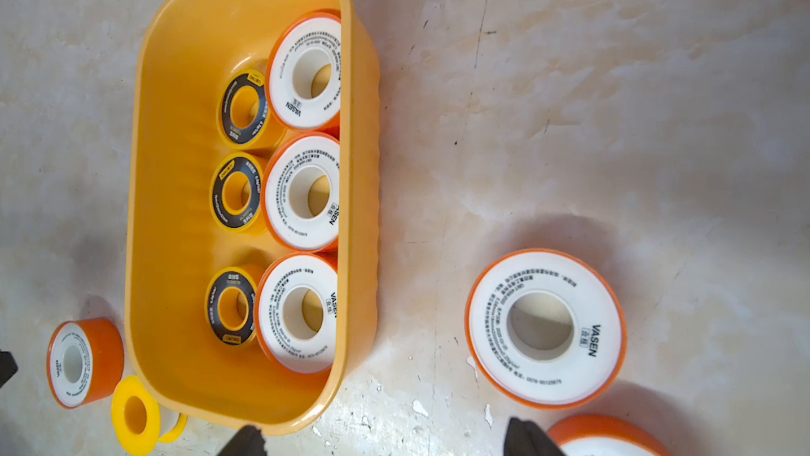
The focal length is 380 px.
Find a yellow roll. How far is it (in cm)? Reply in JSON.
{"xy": [145, 422], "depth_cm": 30.6}
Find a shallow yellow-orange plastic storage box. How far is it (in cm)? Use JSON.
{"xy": [220, 22], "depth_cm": 26.6}
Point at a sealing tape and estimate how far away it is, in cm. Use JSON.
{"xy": [547, 338], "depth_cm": 20.6}
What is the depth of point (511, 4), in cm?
22.3
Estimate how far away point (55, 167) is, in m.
0.408
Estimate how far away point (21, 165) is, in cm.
43.6
